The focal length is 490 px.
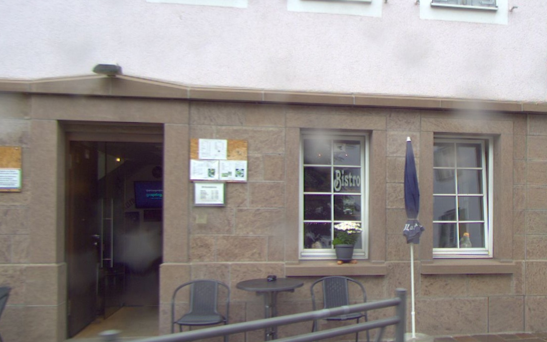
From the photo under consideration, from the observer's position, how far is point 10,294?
5334mm

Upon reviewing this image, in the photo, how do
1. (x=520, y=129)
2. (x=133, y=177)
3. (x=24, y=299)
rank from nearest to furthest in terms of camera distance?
(x=24, y=299) → (x=520, y=129) → (x=133, y=177)

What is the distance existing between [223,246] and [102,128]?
5.82 feet

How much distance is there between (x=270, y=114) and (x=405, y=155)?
1544mm

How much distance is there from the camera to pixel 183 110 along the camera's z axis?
551 cm

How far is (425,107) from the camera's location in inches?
220

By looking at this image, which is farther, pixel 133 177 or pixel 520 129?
pixel 133 177

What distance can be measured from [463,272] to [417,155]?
56.1 inches

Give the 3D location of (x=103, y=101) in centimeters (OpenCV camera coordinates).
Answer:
(-174, -68, 548)

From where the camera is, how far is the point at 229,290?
17.5ft

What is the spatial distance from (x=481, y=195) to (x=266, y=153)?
8.84 feet

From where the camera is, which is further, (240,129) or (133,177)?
(133,177)

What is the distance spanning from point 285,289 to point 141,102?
2412 millimetres

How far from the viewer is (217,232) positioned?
5.44m

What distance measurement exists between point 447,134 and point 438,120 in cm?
28

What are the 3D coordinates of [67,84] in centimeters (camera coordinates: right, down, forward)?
(-209, -84, 546)

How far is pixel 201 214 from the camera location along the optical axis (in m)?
5.48

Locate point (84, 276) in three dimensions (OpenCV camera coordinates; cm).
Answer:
(-231, 126, 635)

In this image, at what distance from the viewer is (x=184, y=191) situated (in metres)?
5.48

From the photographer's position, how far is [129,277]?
10.3 metres

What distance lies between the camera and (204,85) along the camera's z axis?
557 centimetres

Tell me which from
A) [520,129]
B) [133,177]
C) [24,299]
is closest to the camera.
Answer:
[24,299]

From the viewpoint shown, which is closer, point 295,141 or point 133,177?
point 295,141
